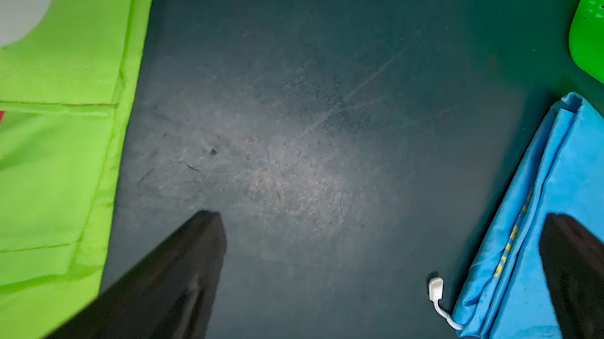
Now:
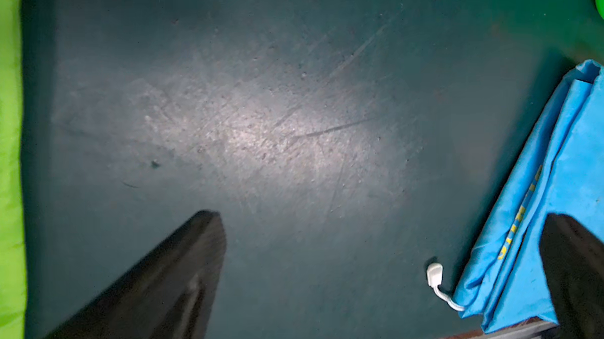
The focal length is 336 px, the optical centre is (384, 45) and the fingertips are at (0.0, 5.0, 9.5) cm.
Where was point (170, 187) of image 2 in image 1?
[222, 173]
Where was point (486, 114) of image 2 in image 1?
[483, 136]
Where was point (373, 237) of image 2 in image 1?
[382, 243]
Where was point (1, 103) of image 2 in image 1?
[127, 81]
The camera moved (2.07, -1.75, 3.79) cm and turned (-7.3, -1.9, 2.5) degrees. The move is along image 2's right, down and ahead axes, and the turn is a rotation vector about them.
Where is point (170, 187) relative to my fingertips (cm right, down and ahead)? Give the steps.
In image 1: (222, 173)
Lens distortion: small
Corrected for the turn = (222, 173) rotated by (7.3, 1.9, -2.5) degrees = (246, 131)
Disparity in x = 246 - 170 = 76 px
Pixels from centre = 246 - 384 = -138 px
Depth = (focal length * move right - pixels from centre * move ahead) / disparity = (336 * 2.07 - (-138) * 3.79) / 76 = (695.52 - (-523.02)) / 76 = 1218.54 / 76 = 16.0 cm
Right of the camera: about -10.2 cm
Down from the camera: about 6.4 cm
From the fingertips = (right, down, depth) - fingertips = (-10.2, 6.4, 16.0) - (0.0, 5.0, 9.5) = (-10.2, 1.4, 6.5) cm
Between the fingers? no
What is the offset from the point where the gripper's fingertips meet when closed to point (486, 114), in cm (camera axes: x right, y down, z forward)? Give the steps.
In image 1: (483, 136)
Lens distortion: small, but non-square pixels can throw off triangulation
Estimated depth: about 25.3 cm
Right of the camera: about 7.7 cm
Down from the camera: about 4.9 cm
From the fingertips = (right, down, depth) - fingertips = (7.7, 4.9, 25.3) - (0.0, 5.0, 9.5) = (7.7, -0.1, 15.8) cm
Between the fingers? no
